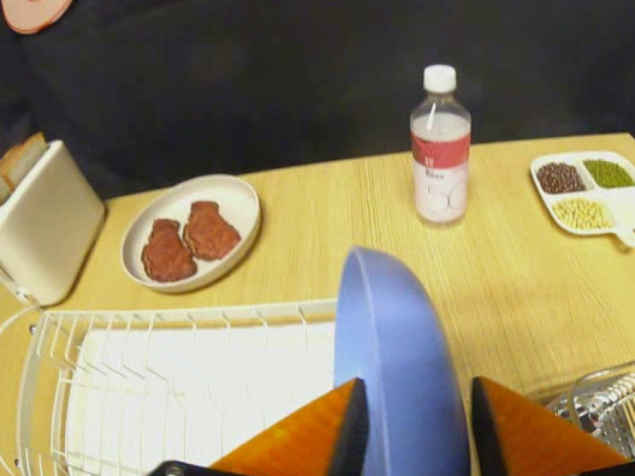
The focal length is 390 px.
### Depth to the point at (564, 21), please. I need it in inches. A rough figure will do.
15 inches

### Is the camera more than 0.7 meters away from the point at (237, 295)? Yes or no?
no

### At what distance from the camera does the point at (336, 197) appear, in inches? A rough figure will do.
19 inches

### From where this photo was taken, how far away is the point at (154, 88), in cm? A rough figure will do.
55 centimeters

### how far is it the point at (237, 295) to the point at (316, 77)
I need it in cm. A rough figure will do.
36 centimeters

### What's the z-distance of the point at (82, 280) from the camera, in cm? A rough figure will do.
48 centimeters

